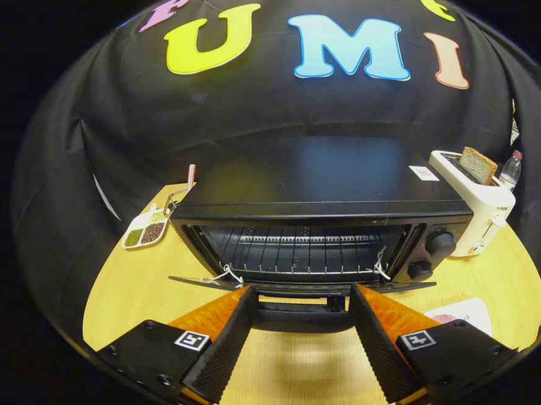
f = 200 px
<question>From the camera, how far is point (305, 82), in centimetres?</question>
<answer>44.5 centimetres</answer>
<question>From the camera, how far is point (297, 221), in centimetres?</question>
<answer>15.9 centimetres</answer>
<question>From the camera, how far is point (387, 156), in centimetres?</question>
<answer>23.2 centimetres</answer>
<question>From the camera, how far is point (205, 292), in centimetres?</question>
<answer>27.9 centimetres</answer>
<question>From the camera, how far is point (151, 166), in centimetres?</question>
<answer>62.9 centimetres</answer>
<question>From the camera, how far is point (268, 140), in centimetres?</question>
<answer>56.2 centimetres</answer>
